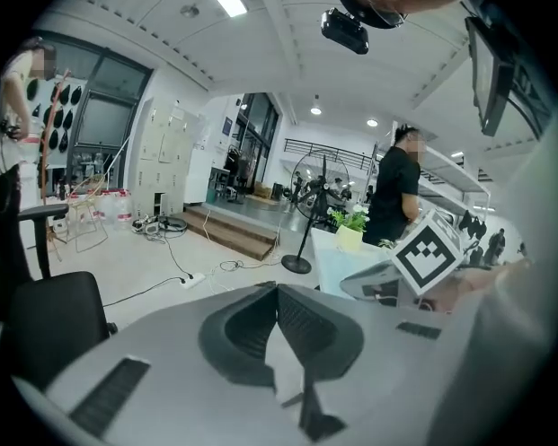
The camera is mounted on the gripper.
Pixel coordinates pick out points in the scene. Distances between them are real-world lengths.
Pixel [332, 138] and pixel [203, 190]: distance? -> It's about 6.80 m.
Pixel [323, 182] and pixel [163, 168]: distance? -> It's about 2.23 m.
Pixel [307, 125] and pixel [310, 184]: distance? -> It's about 7.06 m.
